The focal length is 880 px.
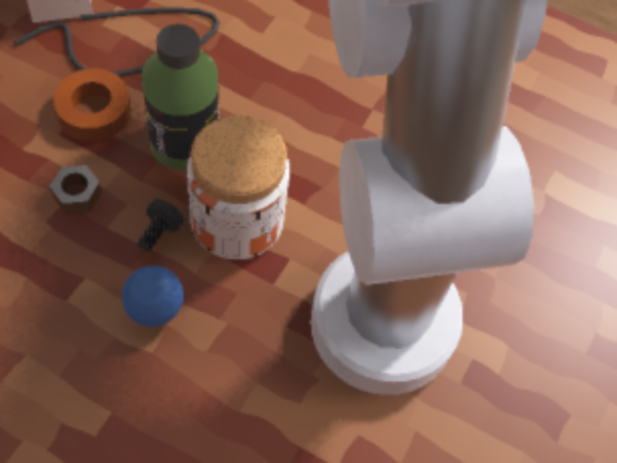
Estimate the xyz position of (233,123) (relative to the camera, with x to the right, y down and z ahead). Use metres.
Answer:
(-0.052, -0.075, 0.607)

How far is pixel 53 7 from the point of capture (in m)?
0.746

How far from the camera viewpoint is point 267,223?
24.62 inches

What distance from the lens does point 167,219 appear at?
65.3 cm

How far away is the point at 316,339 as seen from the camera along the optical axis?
62.3 cm

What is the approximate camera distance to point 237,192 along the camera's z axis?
582 mm

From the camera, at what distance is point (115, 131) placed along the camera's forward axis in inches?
27.74

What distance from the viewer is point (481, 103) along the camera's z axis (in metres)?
0.415

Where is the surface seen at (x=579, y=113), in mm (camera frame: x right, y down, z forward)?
(233, -102, 759)

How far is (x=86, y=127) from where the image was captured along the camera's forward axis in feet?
2.255

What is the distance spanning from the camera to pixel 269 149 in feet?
1.966
